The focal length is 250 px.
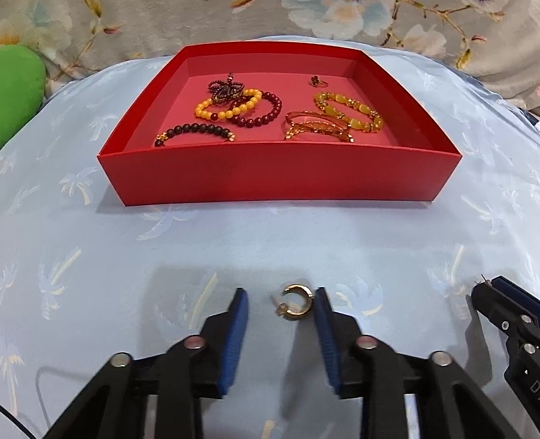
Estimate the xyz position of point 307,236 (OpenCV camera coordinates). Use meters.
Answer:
(0.022, 0.010, 0.149)

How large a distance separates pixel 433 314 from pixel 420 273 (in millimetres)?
27

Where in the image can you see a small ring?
(315, 80)

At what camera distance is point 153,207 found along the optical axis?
15.8 cm

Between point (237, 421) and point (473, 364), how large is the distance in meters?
0.136

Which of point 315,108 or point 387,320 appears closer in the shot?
point 387,320

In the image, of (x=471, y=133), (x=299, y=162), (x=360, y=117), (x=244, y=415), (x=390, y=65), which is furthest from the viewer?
(x=390, y=65)

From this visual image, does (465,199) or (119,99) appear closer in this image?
(465,199)

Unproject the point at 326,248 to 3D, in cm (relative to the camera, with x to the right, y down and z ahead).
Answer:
(3.3, 1.7, 14.4)

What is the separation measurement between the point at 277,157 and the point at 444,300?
13.2 centimetres

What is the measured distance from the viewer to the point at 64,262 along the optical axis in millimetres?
130

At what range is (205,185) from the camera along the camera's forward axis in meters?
0.151

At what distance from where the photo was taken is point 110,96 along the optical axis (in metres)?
0.268

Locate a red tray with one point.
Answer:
(279,179)

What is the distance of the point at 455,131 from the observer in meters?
0.255

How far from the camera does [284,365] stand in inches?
4.17

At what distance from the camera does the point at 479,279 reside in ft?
0.421

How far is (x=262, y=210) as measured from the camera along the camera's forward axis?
159 millimetres

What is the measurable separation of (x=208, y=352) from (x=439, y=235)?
0.164 metres
